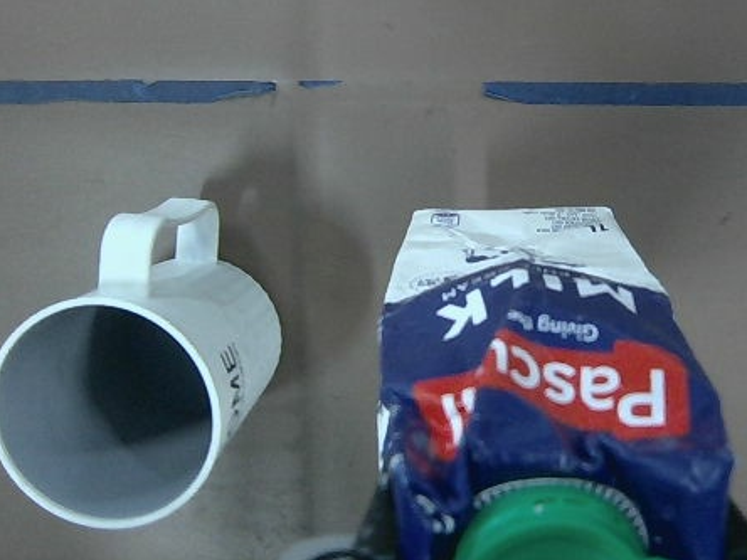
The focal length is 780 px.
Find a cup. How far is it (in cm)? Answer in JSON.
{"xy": [120, 389], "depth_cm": 34.1}
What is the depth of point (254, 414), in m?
0.372
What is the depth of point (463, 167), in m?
0.354
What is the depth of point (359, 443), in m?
0.374
